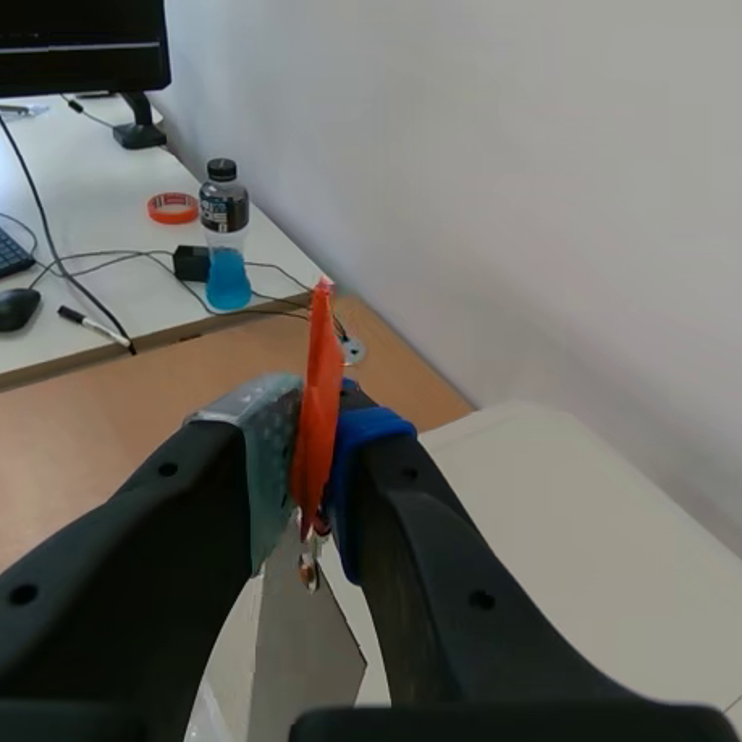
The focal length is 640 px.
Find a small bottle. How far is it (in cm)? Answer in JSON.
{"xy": [223, 194], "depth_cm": 86.5}
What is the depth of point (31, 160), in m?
1.315
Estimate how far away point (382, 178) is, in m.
0.914
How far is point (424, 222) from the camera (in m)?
0.867
